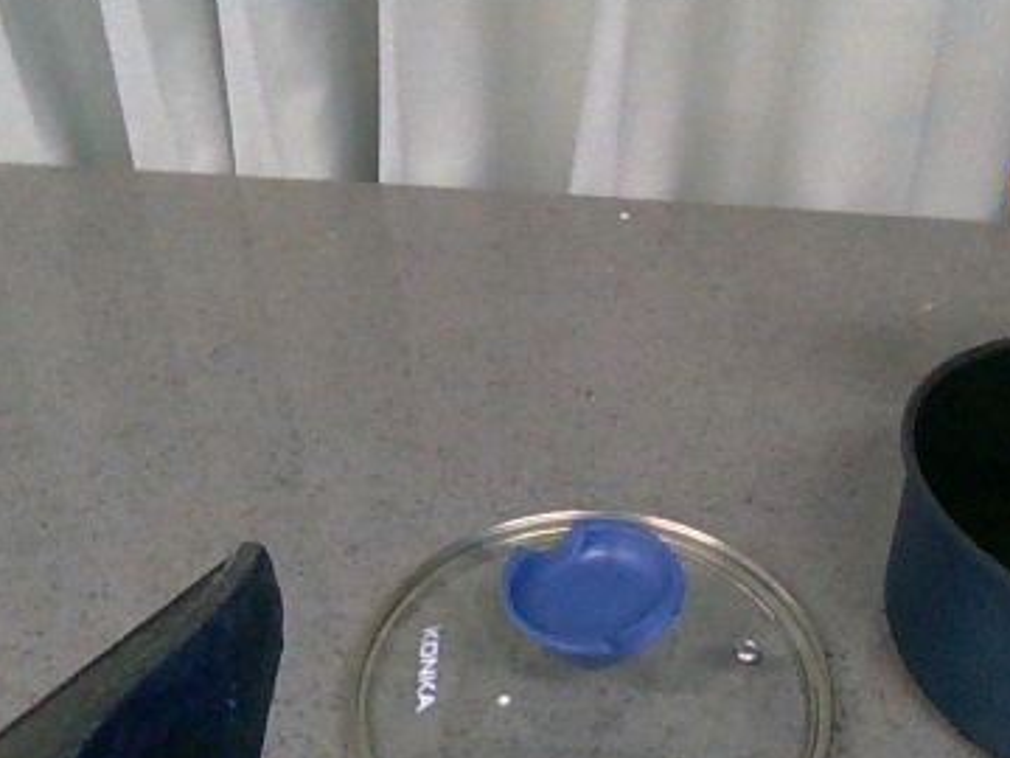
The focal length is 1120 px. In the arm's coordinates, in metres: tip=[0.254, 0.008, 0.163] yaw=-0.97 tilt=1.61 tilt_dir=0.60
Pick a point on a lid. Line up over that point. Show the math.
Lid: at (587, 748)
Spot straight below the gripper: below the image
Gap right in the image ~ -0.011 m
Gap up in the image ~ 0.188 m
Image right, in the arm's axes = (cos(yaw), sin(yaw)) = (cos(-0.97), sin(-0.97)) = (0.565, -0.825)
Image up, in the arm's axes = (-sin(yaw), cos(yaw)) = (0.825, 0.565)
Move = gap right * image right + gap up * image up = -0.011 * (0.565, -0.825) + 0.188 * (0.825, 0.565) = (0.149, 0.115) m
Goal = tip + move = (0.254, 0.008) + (0.149, 0.115) = (0.403, 0.123) m
Distance to move = sqrt(0.149**2 + 0.115**2) = 0.188 m
Lined up before the move (within 0.02 m)? 0.188 >= 0.02, so no
